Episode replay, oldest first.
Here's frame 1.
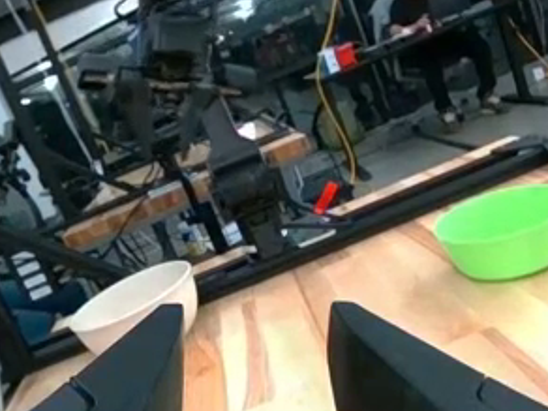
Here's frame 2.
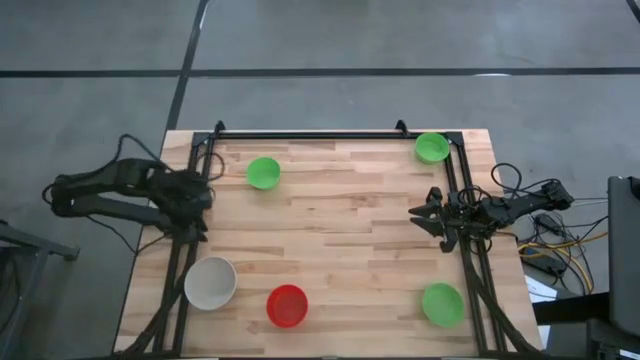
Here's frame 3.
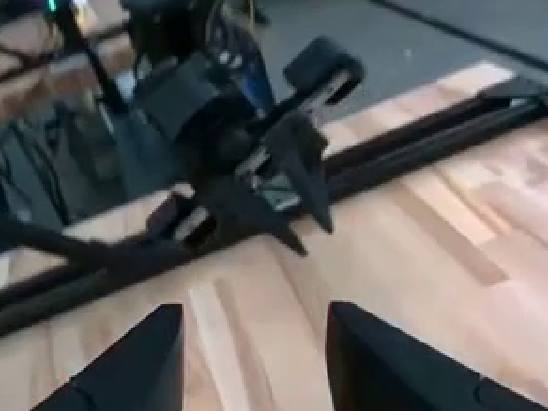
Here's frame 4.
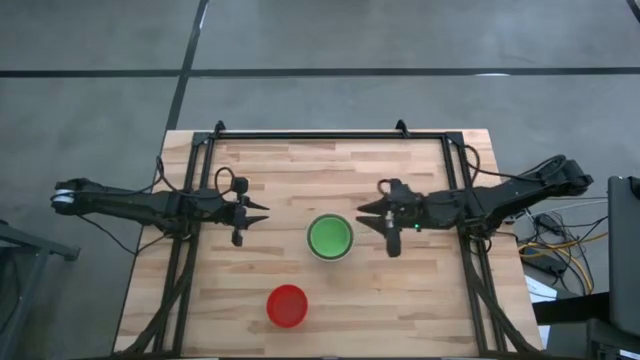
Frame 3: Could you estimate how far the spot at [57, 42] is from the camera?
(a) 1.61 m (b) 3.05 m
(a)
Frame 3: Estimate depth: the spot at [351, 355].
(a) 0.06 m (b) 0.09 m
(b)
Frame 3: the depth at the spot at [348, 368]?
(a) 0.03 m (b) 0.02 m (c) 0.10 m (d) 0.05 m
(c)
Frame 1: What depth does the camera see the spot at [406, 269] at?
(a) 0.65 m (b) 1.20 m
(a)
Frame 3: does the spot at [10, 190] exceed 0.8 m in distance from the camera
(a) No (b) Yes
(b)
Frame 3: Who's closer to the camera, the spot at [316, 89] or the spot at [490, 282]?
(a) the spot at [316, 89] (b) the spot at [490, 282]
(a)
